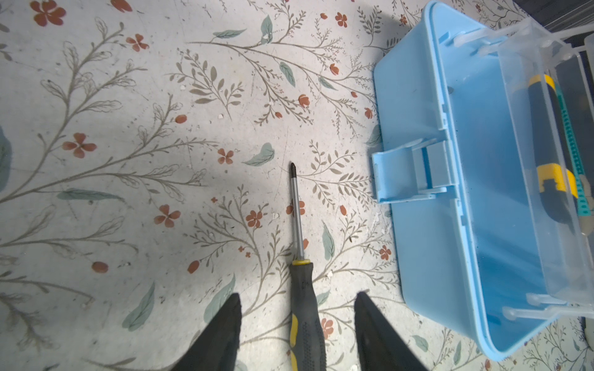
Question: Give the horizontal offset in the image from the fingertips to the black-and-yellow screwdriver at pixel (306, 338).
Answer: 7 millimetres to the right.

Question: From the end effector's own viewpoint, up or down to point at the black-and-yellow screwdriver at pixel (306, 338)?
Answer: Down.

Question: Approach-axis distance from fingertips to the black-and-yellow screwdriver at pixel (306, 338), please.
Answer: 23 millimetres.

